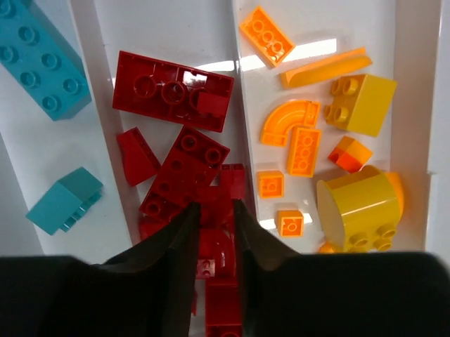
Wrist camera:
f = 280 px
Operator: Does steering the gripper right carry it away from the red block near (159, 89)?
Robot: Yes
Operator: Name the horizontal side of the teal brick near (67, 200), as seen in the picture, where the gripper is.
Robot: Right
